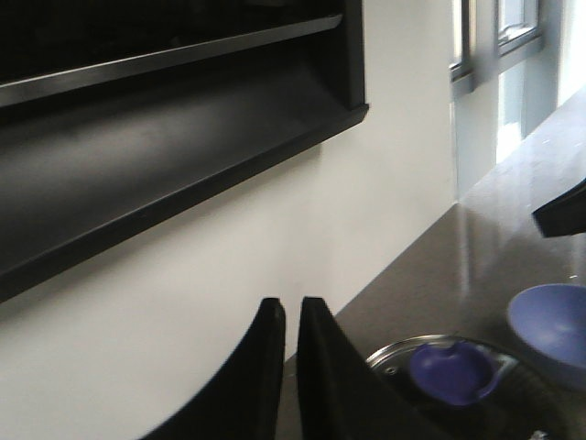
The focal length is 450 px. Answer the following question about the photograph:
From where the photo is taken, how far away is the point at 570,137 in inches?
46.39

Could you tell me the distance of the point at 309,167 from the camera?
593 mm

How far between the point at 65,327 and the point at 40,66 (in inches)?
8.60

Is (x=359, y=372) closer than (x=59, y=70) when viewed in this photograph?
Yes

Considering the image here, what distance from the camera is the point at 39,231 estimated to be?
1.015 ft

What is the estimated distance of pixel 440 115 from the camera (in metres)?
0.837

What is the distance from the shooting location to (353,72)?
51.0 cm

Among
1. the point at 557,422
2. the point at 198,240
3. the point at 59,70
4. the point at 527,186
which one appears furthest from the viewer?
the point at 527,186

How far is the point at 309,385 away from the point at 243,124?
372 millimetres

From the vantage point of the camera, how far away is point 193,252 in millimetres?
478

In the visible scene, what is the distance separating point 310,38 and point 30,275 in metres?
0.363

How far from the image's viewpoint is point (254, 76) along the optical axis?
46.7 centimetres

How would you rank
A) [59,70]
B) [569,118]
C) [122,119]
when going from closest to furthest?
[59,70] < [122,119] < [569,118]

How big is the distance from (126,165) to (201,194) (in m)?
0.068

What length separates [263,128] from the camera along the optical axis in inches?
17.79

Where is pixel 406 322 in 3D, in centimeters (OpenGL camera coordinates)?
(16.4, -17.4, -65.6)

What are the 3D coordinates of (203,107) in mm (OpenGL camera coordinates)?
(-83, 87, -418)

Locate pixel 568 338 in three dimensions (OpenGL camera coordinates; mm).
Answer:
(338, -169, -562)

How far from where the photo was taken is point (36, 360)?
0.373 m

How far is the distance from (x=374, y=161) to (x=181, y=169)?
38.5 centimetres

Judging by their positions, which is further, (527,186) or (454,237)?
(527,186)

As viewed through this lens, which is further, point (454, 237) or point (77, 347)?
point (454, 237)

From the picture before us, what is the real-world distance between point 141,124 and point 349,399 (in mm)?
348
